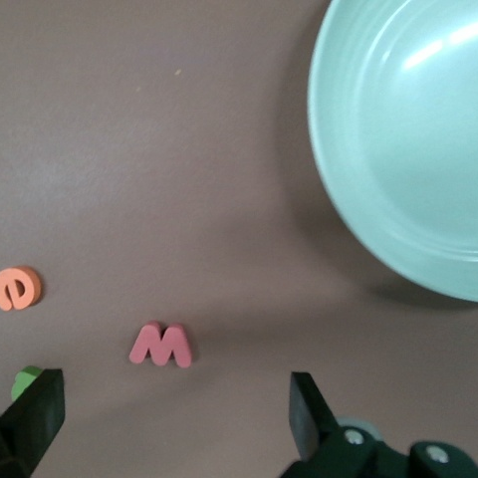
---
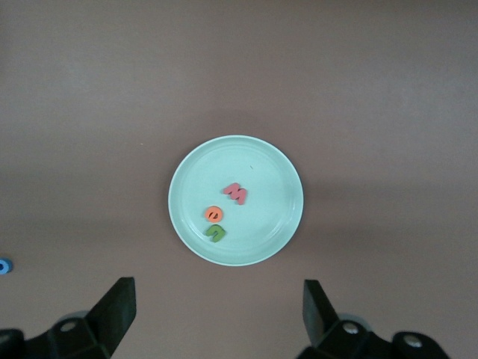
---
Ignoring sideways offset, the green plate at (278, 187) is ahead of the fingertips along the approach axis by twenty-eight centimetres.
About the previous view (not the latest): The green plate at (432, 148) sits seventeen centimetres from the gripper's fingertips.
